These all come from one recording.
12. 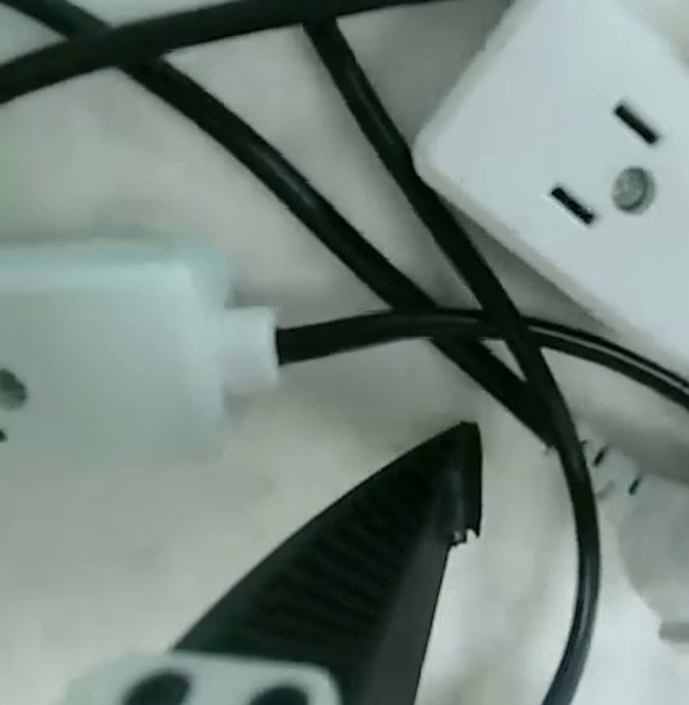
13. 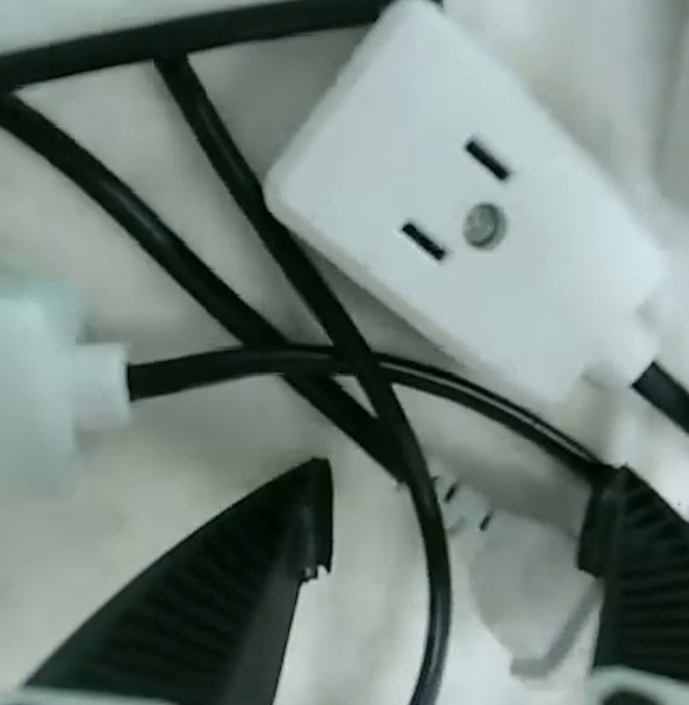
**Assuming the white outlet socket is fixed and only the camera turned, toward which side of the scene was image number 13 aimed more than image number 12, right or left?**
right

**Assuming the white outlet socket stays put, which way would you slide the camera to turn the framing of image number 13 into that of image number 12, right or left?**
left

